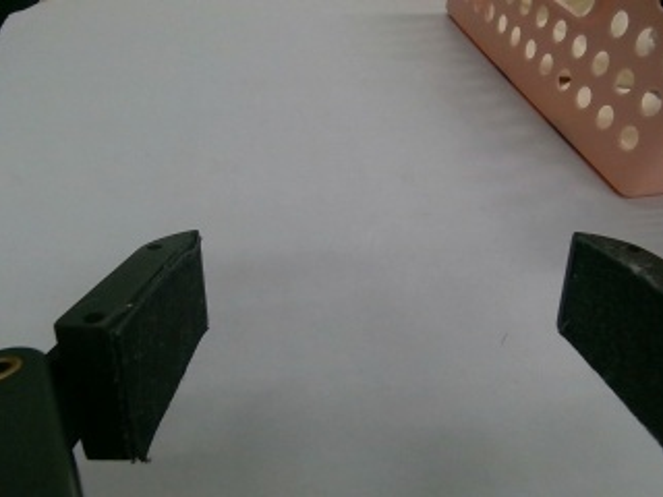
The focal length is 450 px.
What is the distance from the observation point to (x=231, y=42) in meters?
0.293

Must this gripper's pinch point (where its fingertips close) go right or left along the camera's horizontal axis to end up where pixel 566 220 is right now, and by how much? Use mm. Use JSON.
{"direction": "right", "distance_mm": 92}

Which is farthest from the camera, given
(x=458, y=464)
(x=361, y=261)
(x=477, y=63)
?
(x=477, y=63)

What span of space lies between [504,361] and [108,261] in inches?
5.70

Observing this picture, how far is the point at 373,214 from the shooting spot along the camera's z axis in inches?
7.55

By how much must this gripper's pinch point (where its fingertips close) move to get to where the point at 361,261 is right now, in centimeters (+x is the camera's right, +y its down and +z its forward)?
(0.0, -0.1, 6.1)

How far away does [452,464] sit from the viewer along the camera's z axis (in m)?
0.125

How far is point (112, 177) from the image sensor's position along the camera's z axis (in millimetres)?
197

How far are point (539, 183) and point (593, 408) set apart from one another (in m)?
0.112

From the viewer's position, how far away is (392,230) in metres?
0.186

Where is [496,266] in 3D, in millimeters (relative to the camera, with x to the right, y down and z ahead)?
(65, 7, 176)

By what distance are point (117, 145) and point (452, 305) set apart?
0.169 metres

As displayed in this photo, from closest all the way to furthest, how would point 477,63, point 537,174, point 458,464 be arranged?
1. point 458,464
2. point 537,174
3. point 477,63

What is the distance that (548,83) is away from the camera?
24.4 centimetres

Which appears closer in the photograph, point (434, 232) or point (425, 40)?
point (434, 232)

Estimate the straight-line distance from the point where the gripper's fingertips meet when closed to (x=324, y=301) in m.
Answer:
0.051

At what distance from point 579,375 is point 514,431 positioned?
33 millimetres

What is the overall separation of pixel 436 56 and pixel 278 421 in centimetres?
25.9

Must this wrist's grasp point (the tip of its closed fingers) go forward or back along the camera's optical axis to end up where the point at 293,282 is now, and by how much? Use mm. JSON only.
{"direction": "forward", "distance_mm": 52}

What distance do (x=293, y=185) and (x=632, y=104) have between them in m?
0.156

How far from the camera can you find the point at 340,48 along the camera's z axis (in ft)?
0.973

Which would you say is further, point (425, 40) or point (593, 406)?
point (425, 40)

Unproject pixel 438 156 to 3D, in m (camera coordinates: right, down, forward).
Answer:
(0.053, -0.046, 0.222)

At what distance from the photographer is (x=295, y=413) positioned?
133mm

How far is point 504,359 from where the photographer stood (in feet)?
0.488

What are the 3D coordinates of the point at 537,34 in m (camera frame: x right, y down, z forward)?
(0.115, -0.120, 0.247)

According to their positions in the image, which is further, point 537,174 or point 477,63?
point 477,63
